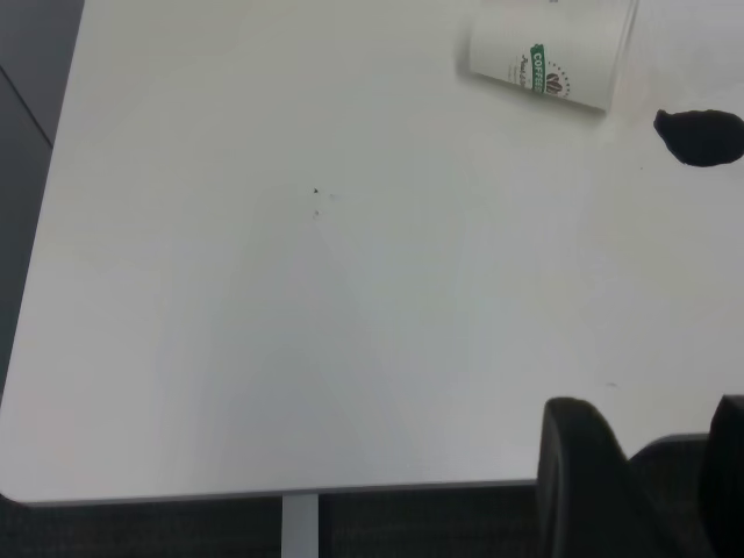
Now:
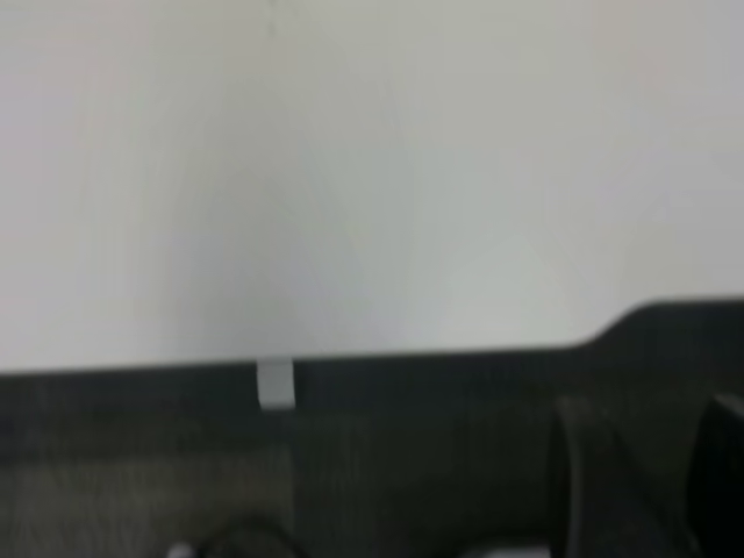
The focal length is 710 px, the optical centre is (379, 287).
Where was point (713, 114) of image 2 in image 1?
[709, 269]
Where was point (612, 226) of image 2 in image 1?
[626, 367]
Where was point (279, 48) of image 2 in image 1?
[321, 217]
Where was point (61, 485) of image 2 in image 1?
out of view
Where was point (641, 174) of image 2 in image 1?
[648, 321]
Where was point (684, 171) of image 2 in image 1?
[688, 318]
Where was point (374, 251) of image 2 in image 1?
[403, 389]
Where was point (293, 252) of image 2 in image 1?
[328, 390]
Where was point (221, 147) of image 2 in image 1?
[267, 298]
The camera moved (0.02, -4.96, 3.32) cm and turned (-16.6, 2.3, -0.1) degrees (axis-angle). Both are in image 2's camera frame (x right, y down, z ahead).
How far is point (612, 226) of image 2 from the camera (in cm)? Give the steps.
In image 1: (626, 367)
Lens distortion: small
Corrected for the turn = (626, 367) rotated by (16.6, -2.3, 0.1) degrees = (597, 160)
Disparity in y = 160 − 226 = -66 px
Pixels from centre = 160 − 287 = -127 px
Depth = (focal length × move down − pixels from centre × move ahead) ÷ disparity = (710 × (-4.96) − (-127) × 3.32) ÷ (-66) = (-3521.6 − (-421.64)) ÷ (-66) = -3099.96 ÷ (-66) = 47.0 cm
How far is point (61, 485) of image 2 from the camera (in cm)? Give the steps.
In image 1: out of view, so can't triangulate
Estimated depth ≈ 122.6 cm
